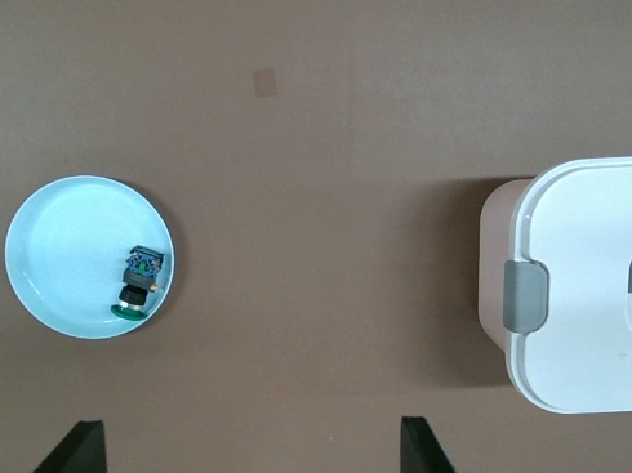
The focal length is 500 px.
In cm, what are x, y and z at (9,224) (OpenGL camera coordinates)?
(-34.6, 1.3, -54.3)

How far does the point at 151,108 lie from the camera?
1.767ft

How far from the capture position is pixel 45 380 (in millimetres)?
573

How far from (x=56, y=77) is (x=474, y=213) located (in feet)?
1.61

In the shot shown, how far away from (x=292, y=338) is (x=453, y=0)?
0.42 meters

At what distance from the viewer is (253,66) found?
54.2cm

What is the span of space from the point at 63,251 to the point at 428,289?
425 millimetres

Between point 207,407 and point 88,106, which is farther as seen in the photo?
point 207,407

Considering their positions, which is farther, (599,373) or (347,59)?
(347,59)

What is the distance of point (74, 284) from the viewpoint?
1.829 ft

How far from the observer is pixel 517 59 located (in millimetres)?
570

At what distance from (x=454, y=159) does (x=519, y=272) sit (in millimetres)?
181

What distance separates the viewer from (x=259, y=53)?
54.1 centimetres

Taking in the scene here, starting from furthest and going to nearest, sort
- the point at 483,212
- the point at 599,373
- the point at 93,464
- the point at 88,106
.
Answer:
the point at 483,212 > the point at 88,106 > the point at 599,373 > the point at 93,464

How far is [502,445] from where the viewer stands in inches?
25.23

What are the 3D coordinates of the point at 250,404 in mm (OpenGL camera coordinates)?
(-79, -204, -602)

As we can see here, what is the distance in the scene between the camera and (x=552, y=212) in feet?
1.44

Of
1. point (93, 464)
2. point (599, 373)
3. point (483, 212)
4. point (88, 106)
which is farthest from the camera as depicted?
point (483, 212)

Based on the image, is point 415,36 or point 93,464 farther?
point 415,36

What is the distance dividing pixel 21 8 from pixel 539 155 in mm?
595

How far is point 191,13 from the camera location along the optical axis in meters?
0.53

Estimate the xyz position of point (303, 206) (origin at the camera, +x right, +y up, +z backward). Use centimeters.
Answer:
(-1.5, 3.4, -57.1)

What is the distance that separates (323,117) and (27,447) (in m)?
0.53
